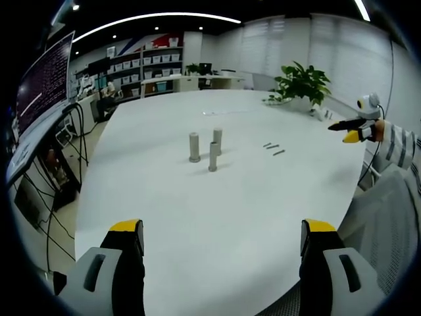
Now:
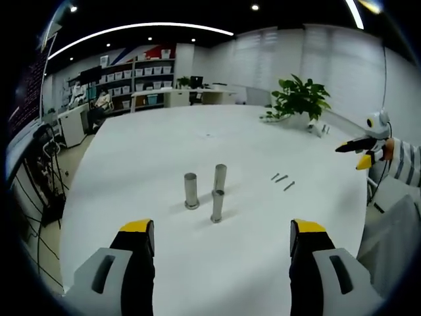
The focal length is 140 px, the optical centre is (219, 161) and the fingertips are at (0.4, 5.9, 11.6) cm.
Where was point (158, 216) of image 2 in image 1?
[166, 168]
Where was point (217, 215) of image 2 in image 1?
[213, 165]
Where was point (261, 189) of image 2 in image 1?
[253, 153]
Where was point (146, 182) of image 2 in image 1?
[158, 146]
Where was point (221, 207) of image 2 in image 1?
[216, 158]
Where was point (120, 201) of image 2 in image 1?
[135, 161]
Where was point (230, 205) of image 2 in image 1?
[226, 160]
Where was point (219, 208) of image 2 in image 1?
[214, 158]
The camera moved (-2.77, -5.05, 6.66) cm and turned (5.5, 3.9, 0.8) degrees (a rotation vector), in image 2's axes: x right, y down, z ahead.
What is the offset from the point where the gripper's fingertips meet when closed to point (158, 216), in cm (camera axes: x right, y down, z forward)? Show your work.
Match in image 1: (166, 168)
Lens distortion: too large to triangulate
Depth ≈ 20.7 cm
Right of the camera ≈ -10.3 cm
Down from the camera ≈ 9.2 cm
Offset = (right, down, depth) − fingertips = (-10.3, 9.2, 20.7) − (0.4, 5.9, 11.6) = (-10.7, 3.3, 9.1) cm
Between the fingers? no
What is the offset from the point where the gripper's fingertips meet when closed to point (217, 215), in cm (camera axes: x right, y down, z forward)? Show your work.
Match in image 1: (213, 165)
Lens distortion: too large to triangulate
Depth ≈ 21.0 cm
Right of the camera ≈ -0.3 cm
Down from the camera ≈ 8.5 cm
Offset = (right, down, depth) − fingertips = (-0.3, 8.5, 21.0) − (0.4, 5.9, 11.6) = (-0.7, 2.6, 9.4) cm
Between the fingers? no
